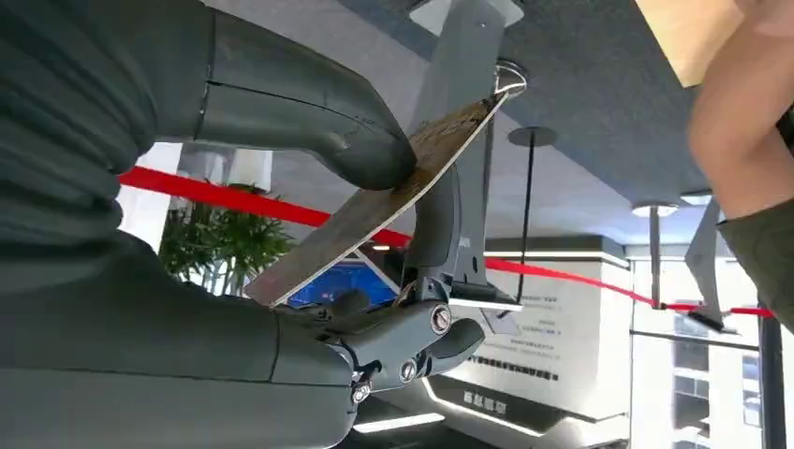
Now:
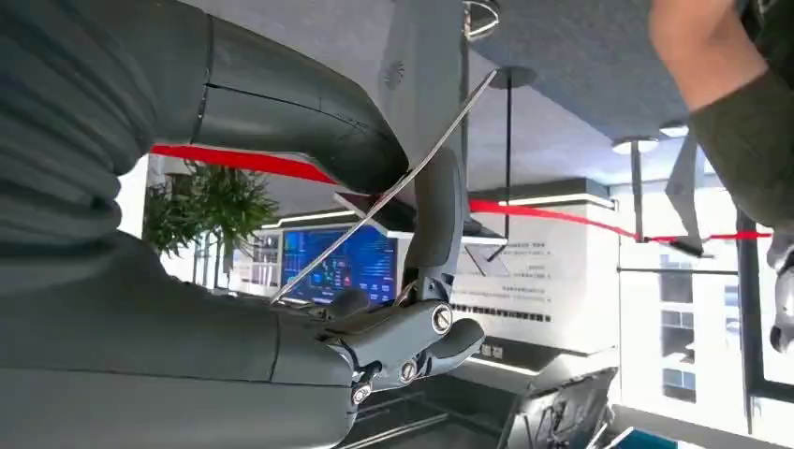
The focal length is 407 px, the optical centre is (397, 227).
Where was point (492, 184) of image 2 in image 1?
[509, 234]
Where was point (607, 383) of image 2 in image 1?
out of view
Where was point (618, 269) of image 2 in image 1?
[631, 332]
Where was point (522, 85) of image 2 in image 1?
[545, 145]
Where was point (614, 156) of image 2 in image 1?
[632, 217]
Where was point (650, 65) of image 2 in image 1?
[673, 135]
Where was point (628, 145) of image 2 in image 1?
[647, 209]
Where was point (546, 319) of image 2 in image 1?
[553, 377]
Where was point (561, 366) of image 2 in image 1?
[567, 432]
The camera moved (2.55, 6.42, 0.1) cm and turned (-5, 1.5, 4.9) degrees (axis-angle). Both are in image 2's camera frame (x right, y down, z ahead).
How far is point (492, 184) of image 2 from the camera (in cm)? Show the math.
Same point in image 1: (509, 234)
Lens distortion: small
With the camera's turn undone = (509, 234) rotated by (5, -1.5, -4.9) degrees = (497, 189)
Disparity in x = 497 - 492 = 5 px, too small to triangulate
Depth by eye: about 492.6 cm
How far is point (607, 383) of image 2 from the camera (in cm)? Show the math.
Same point in image 1: out of view, so can't triangulate
Depth by eye: about 301.4 cm
